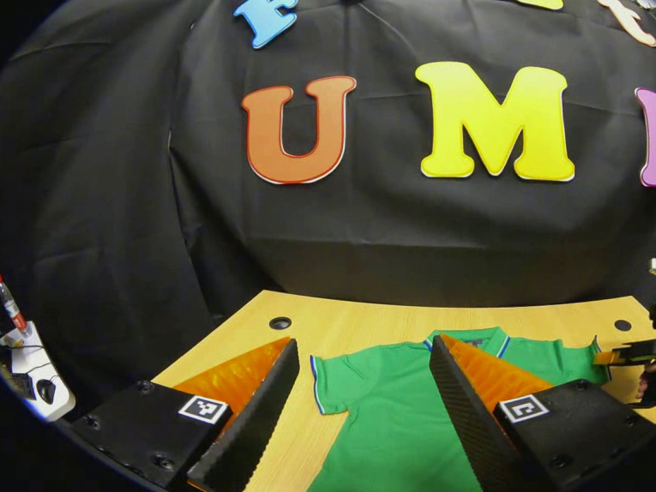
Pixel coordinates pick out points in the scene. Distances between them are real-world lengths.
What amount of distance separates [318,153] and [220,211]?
331mm

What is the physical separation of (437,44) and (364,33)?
0.184 metres

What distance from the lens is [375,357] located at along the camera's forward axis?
1.507 ft

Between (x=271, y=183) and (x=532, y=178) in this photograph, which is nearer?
(x=532, y=178)

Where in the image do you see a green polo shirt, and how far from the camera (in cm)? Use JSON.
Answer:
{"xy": [390, 416], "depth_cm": 31.3}

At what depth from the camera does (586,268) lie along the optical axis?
43.2 centimetres

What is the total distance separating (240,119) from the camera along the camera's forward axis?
647mm

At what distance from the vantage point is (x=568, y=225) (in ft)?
1.390

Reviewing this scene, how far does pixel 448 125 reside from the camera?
0.473 m

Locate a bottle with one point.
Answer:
[8,303]

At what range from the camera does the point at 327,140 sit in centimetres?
57.8

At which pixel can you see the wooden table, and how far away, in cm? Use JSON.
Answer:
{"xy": [355, 325], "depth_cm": 57.2}

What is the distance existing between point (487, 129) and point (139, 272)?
3.113ft

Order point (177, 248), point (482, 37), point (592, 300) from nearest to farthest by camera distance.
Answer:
point (482, 37), point (592, 300), point (177, 248)

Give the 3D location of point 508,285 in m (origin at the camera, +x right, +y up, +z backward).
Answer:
(0.411, -0.113, -0.530)

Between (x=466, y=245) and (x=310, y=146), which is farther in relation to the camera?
(x=310, y=146)

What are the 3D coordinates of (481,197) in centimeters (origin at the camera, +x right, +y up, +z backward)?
(31.4, 11.2, -49.3)

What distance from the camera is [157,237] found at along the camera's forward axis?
0.685 meters

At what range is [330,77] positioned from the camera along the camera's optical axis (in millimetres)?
531

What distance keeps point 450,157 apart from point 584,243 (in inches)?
15.46
